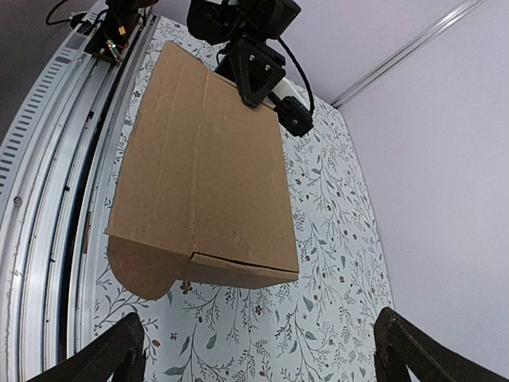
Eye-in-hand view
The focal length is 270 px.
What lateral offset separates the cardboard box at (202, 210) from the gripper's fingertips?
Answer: Left 33 mm
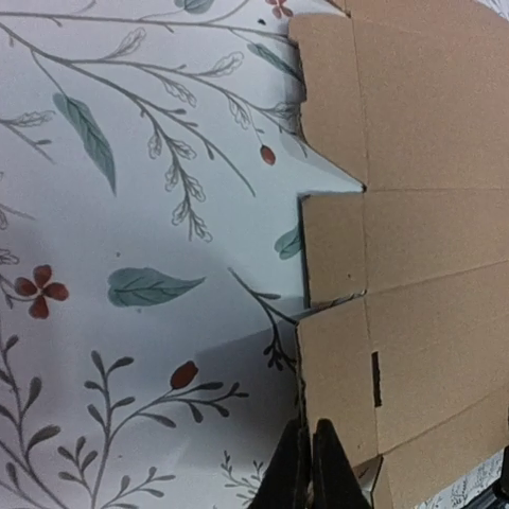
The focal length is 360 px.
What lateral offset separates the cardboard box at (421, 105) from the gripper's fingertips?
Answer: Right 61 mm
